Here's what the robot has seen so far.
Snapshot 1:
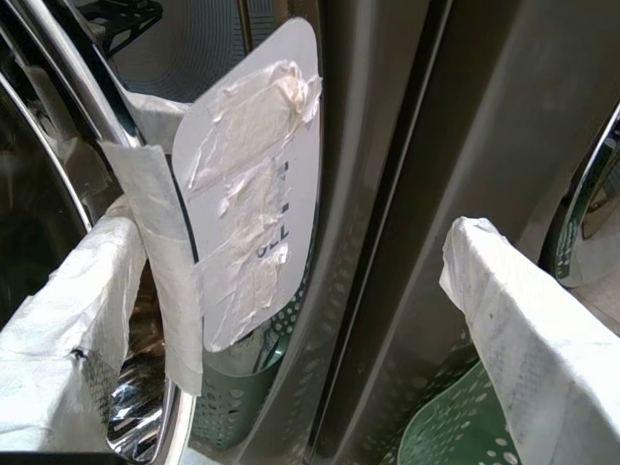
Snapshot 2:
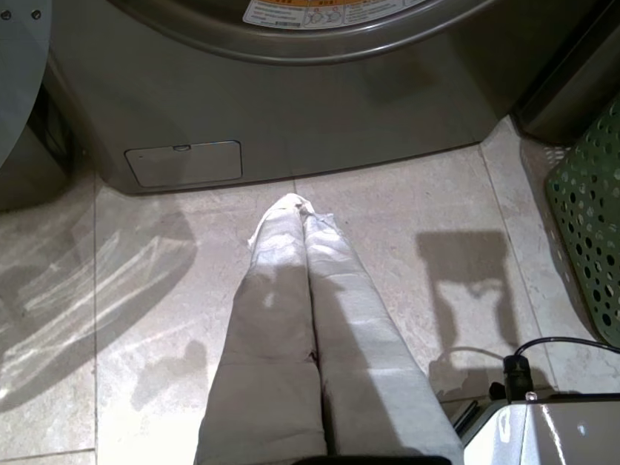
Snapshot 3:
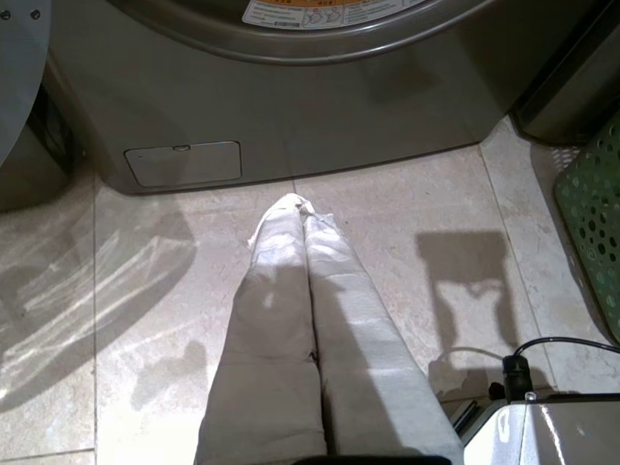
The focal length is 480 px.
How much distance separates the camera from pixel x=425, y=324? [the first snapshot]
14 inches
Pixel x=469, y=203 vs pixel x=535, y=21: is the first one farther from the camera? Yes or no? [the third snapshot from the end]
yes
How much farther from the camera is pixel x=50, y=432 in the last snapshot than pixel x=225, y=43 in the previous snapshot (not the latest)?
4 inches
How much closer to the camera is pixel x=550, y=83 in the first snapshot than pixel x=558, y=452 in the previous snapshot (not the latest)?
9 inches
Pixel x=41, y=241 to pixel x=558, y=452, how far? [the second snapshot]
29 inches
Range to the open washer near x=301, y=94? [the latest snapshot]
24 inches
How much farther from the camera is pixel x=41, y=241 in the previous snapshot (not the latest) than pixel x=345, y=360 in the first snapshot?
14 inches
